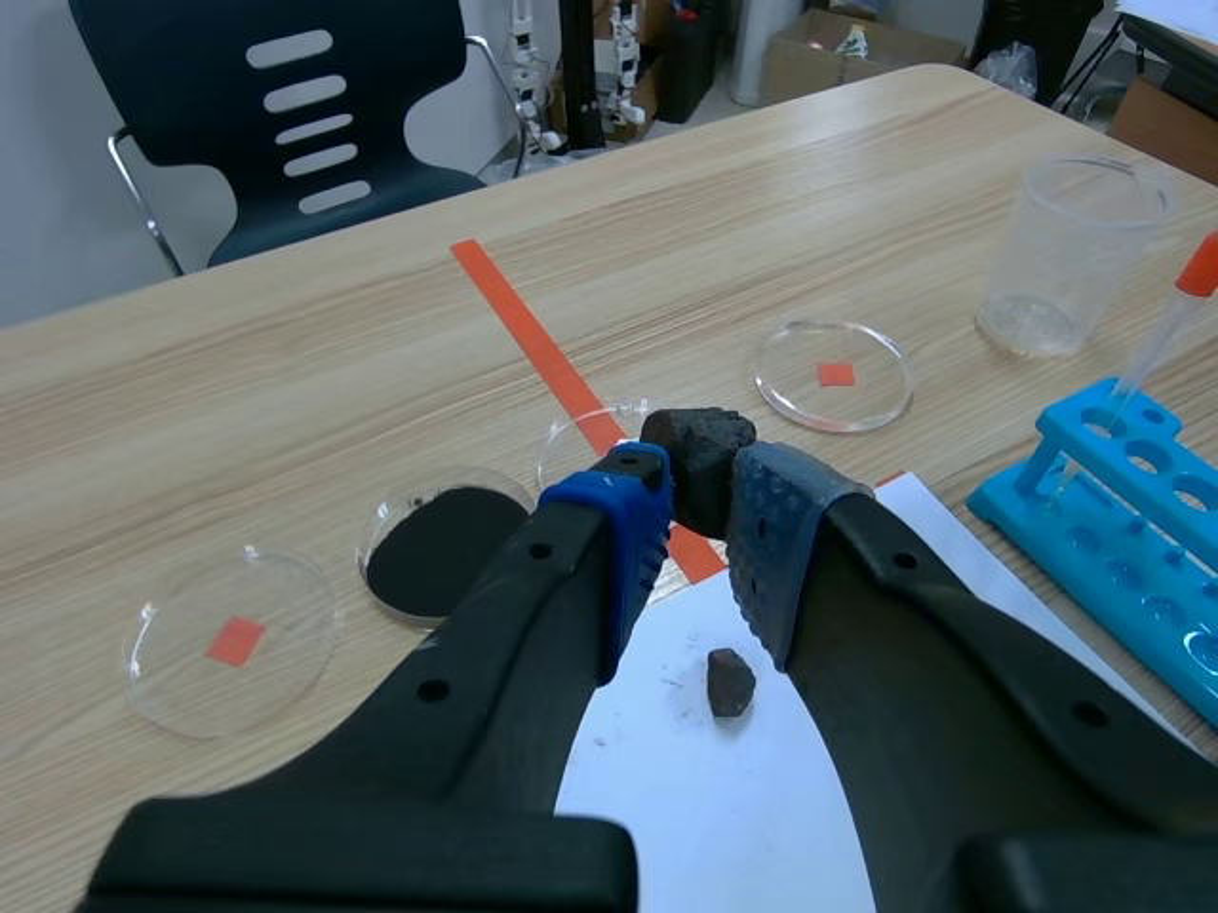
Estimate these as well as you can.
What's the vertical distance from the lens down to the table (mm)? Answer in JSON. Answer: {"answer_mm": 302}
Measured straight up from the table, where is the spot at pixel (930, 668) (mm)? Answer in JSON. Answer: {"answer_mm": 211}
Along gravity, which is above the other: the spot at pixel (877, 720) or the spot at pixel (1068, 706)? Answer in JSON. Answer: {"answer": "spot at pixel (1068, 706)"}
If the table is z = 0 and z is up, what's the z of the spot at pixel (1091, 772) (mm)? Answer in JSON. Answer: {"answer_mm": 228}
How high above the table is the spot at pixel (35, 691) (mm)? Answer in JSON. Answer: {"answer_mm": 0}
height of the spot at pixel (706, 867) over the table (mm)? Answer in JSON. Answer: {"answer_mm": 0}
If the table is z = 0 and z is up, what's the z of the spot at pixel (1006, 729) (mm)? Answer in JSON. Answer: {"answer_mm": 220}
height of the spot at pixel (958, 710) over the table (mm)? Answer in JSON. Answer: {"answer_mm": 213}
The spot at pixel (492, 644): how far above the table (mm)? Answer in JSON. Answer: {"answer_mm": 218}
